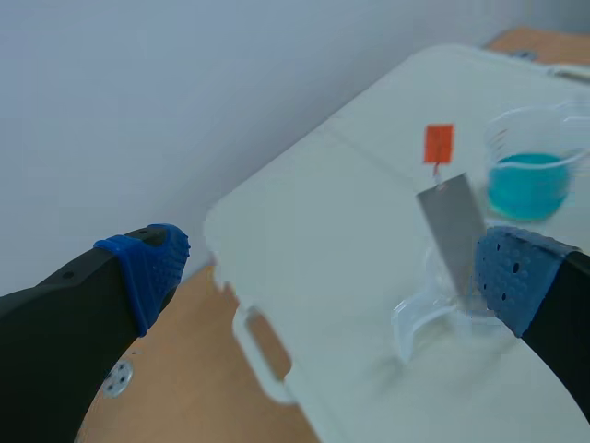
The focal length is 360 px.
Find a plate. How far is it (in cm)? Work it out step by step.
Pixel: (454, 226)
Endpoints: (437, 246), (485, 225)
Span in the image = sqrt((485 - 437)^2 + (246 - 225)^2) = 52 px
Physical span ≈ 4.6 cm
Distance from the camera = focal length * physical span / span in the image = 360 * 4.6 / 52 = 31.8 cm
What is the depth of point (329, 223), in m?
0.501
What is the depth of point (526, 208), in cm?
37.9
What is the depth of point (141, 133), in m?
0.623
